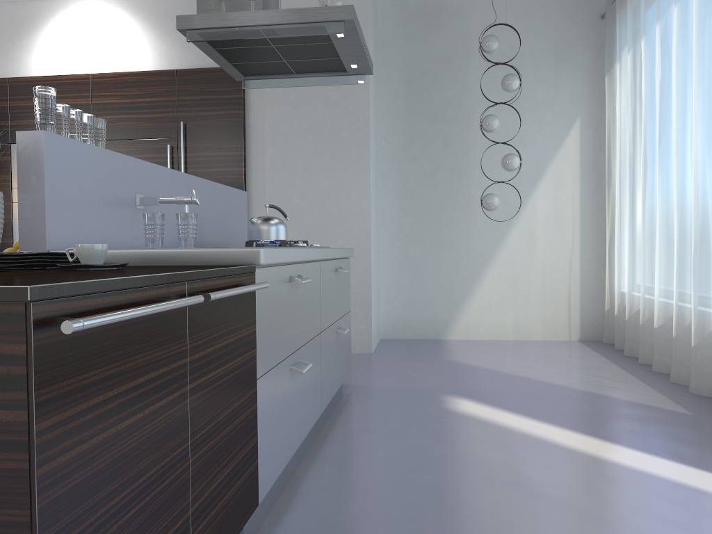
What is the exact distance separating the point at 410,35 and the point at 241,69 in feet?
8.89

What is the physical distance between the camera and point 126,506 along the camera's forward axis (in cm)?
112

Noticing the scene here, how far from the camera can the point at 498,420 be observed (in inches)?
127

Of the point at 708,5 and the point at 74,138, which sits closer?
the point at 74,138

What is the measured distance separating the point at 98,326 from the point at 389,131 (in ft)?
17.8

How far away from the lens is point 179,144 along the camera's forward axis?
543 centimetres

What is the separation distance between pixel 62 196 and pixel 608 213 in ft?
15.7

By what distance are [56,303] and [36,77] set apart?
5555 mm

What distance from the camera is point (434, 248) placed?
6.09m

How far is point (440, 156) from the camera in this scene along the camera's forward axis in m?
6.06

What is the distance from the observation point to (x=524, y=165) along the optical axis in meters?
5.96

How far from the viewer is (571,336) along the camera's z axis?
19.5 ft

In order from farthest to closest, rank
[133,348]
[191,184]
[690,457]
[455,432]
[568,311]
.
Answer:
[568,311], [191,184], [455,432], [690,457], [133,348]

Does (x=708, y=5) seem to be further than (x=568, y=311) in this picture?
No

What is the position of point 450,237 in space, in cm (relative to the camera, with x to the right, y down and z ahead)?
(93, -29, 607)

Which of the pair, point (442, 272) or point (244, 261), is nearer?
point (244, 261)

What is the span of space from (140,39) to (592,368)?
4713mm

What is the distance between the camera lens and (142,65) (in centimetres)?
551

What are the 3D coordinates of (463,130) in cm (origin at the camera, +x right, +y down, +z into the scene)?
(105, -133, 602)

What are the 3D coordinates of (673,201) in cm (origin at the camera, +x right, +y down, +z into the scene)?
(216, -45, 420)

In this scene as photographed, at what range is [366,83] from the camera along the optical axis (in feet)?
17.3

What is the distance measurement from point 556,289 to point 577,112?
1705mm

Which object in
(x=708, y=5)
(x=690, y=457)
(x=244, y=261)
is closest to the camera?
(x=244, y=261)
